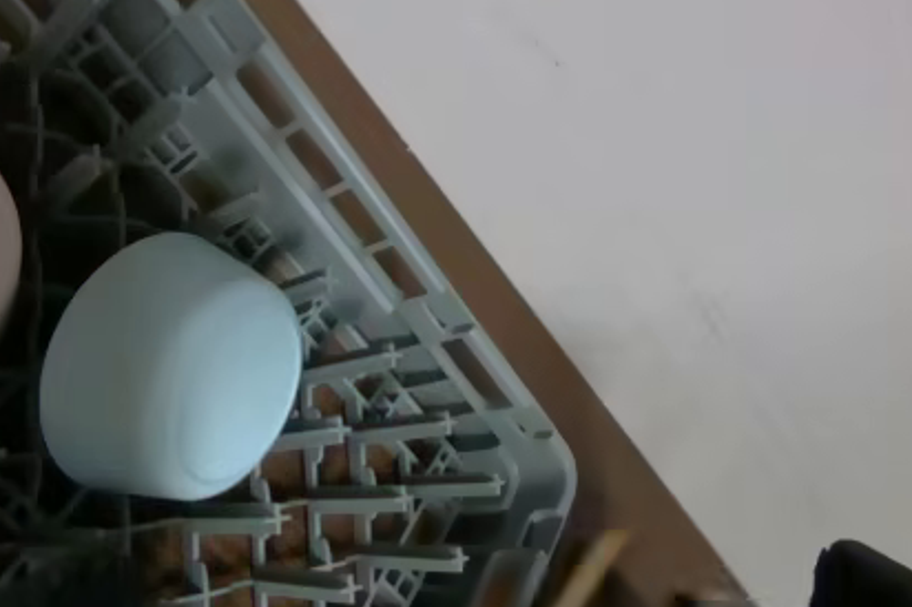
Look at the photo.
* **measured fingertip distance to the dish rack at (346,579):** 0.274 meters
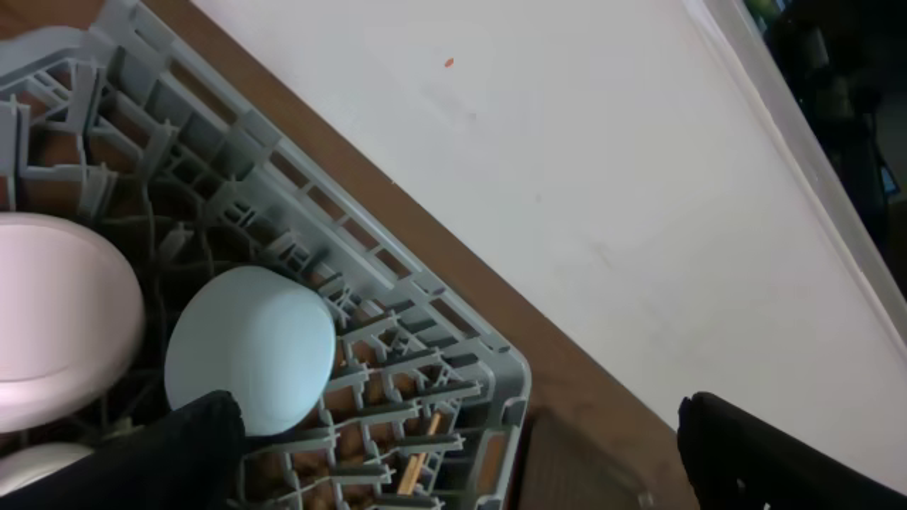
* **measured fingertip distance to the dish rack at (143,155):** 0.363 meters
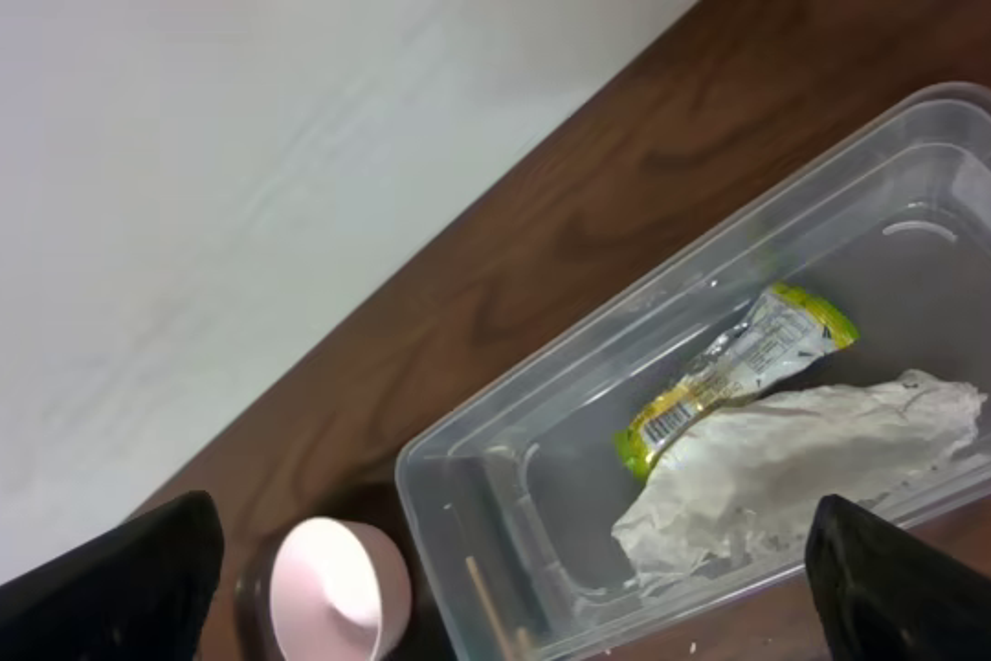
* **measured fingertip distance to the snack wrapper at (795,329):** 0.254 meters
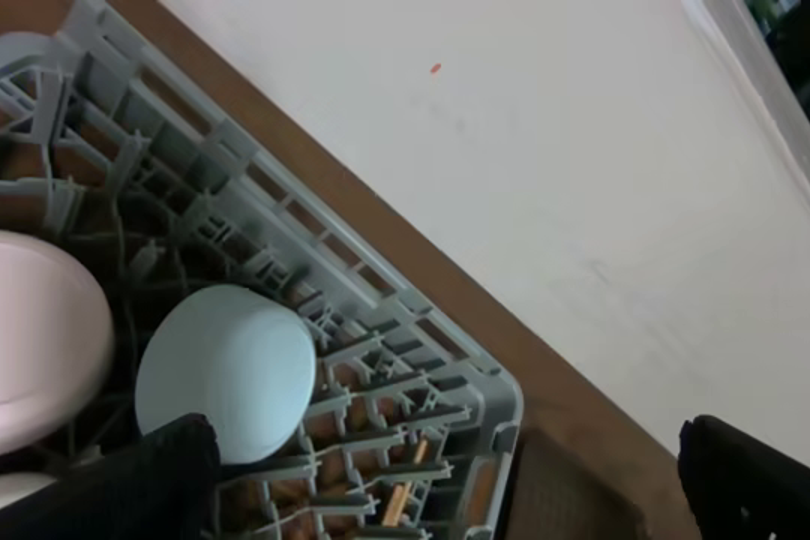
* **measured fingertip distance to the dish rack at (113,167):** 0.350 meters
